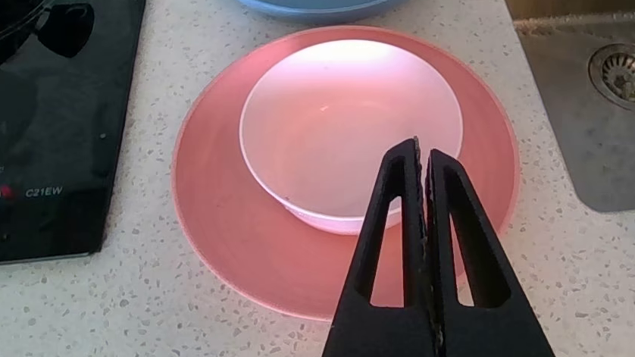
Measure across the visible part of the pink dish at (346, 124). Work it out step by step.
Real size ≈ 10.9 cm
Endpoints: (264, 188), (427, 63)
Size in the image = sqrt((427 - 264)^2 + (188 - 63)^2) = 205 px
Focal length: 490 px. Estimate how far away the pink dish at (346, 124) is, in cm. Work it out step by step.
Depth = focal length * real size / size in the image = 490 * 10.9 / 205 = 26.1 cm
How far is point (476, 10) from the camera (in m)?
0.368
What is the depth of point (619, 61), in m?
0.613
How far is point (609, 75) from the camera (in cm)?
60.2
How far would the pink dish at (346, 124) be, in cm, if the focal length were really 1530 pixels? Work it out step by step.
Depth = focal length * real size / size in the image = 1530 * 10.9 / 205 = 81.4 cm
